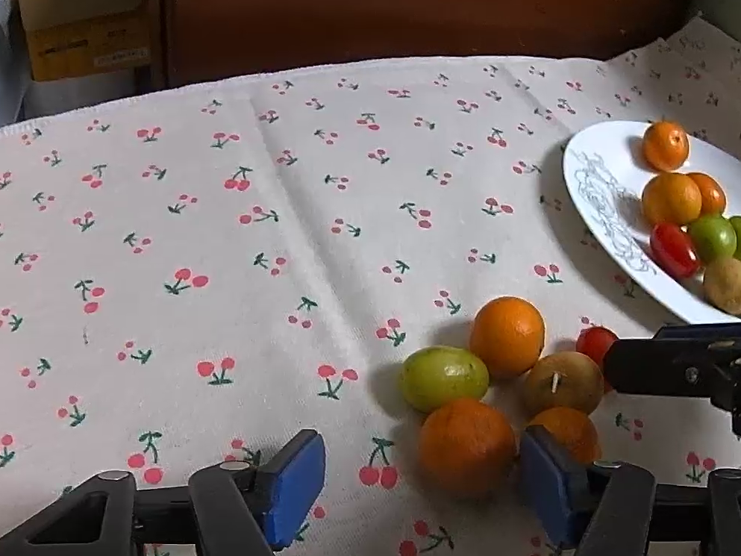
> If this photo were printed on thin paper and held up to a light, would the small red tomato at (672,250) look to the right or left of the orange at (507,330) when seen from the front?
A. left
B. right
B. right
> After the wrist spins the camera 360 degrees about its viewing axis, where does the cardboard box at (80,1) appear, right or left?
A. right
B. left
B. left
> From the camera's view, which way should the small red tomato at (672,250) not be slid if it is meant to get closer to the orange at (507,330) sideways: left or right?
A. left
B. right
B. right
